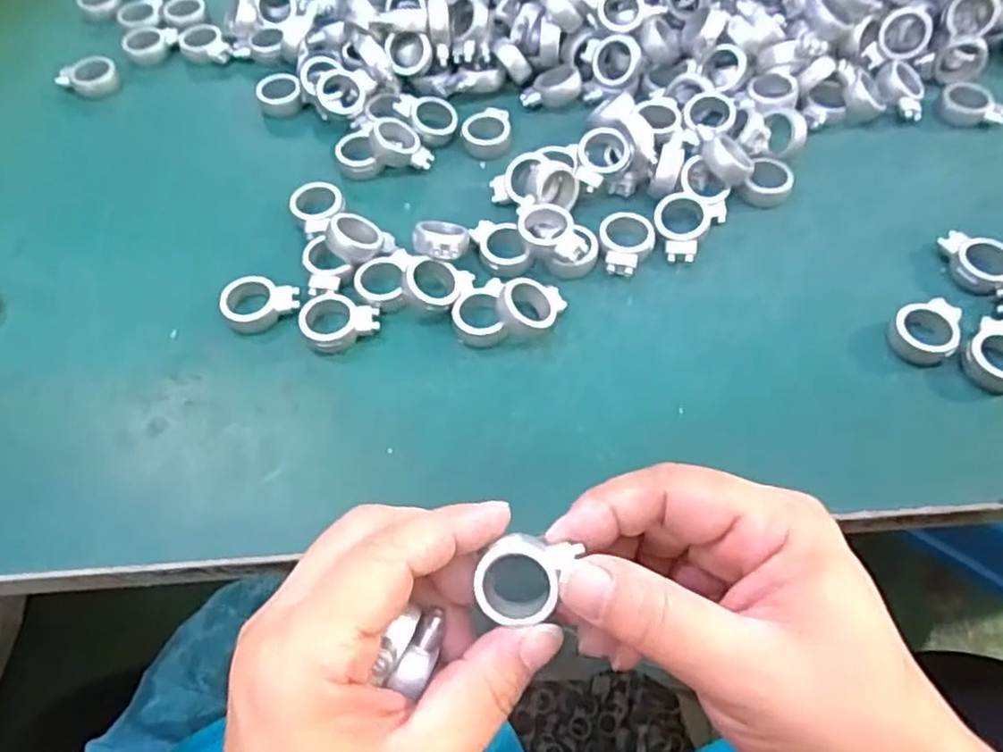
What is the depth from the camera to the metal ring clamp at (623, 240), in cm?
33.2
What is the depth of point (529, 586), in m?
0.202
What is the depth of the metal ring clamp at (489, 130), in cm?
37.7
